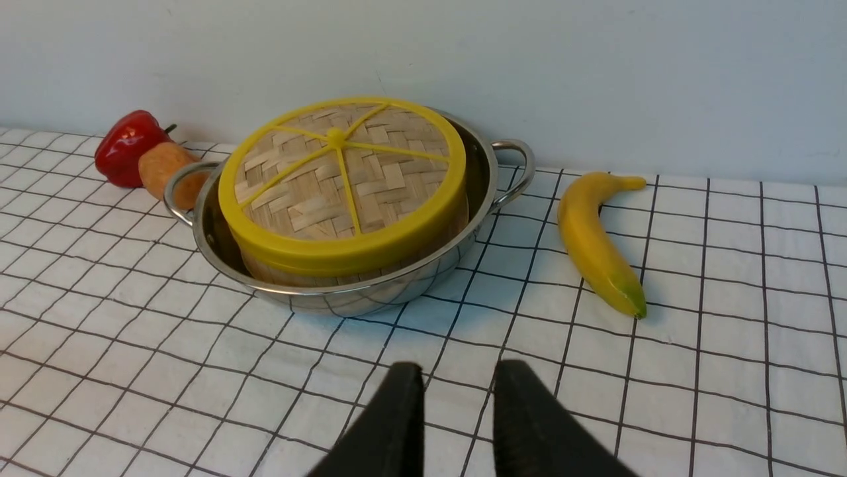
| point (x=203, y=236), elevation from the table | 7.2 centimetres. |
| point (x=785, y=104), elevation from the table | 8.1 centimetres. |
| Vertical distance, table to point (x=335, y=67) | 10.3 centimetres. |
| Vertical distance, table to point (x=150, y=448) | 0.0 centimetres. |
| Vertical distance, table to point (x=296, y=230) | 8.9 centimetres. |
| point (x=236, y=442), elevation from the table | 0.0 centimetres. |
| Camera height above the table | 39.6 centimetres. |
